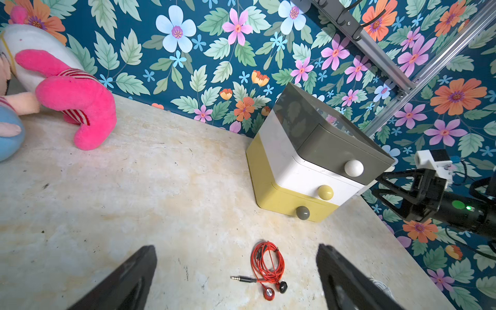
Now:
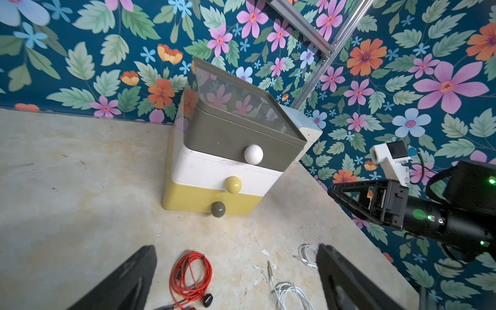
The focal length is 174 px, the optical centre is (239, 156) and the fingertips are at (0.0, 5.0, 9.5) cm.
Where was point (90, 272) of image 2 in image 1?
[198, 228]
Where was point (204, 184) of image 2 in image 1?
[299, 189]
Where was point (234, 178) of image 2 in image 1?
[326, 187]
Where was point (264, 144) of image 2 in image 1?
[363, 160]
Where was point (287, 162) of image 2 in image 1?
[371, 180]
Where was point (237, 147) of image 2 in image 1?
[340, 161]
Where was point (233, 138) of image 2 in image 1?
[340, 153]
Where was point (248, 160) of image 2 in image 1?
[348, 172]
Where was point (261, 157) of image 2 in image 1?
[362, 171]
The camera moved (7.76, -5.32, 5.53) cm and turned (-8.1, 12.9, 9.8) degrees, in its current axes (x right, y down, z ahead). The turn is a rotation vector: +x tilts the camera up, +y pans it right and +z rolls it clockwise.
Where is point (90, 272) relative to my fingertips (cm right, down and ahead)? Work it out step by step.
In image 1: (198, 228)
Lens distortion: small
With the camera's turn undone = (198, 228) rotated by (8.1, -12.9, -9.8) degrees = (169, 214)
Disparity in x = 169 − 90 = 79 px
Pixels from centre = 169 − 239 = -70 px
Depth = (focal length × move right − pixels from centre × move ahead) / disparity = (174 × 7.76 − (-70) × 5.53) / 79 = (1350.24 − (-387.1)) / 79 = 1737.34 / 79 = 22.0 cm
Right of the camera ≈ -19.1 cm
Down from the camera ≈ 13.9 cm
From the fingertips = (right, down, depth) − fingertips = (-19.1, 13.9, 22.0) − (0.0, 5.0, 9.5) = (-19.1, 8.9, 12.5) cm
Is that point where the fingertips would close? no
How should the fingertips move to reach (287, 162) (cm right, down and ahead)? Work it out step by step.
In image 1: (371, 180)
Lens distortion: small
With the camera's turn undone = (371, 180) rotated by (8.1, -12.9, -9.8) degrees = (317, 137)
Disparity in x = 317 − 287 = 30 px
Pixels from centre = 317 − 239 = 78 px
Depth = (focal length × move right − pixels from centre × move ahead) / disparity = (174 × 7.76 − 78 × 5.53) / 30 = (1350.24 − 431.34) / 30 = 918.9 / 30 = 30.6 cm
Right of the camera = (x − centre x) × depth / focal length = (287 − 239) × 30.6 / 174 = 8.4 cm
Down from the camera = (y − centre y) × depth / focal length = (162 − 156) × 30.6 / 174 = 1.1 cm
From the fingertips = (right, down, depth) − fingertips = (8.4, 1.1, 30.6) − (0.0, 5.0, 9.5) = (8.4, -3.9, 21.1) cm
Is that point where the fingertips would close? no
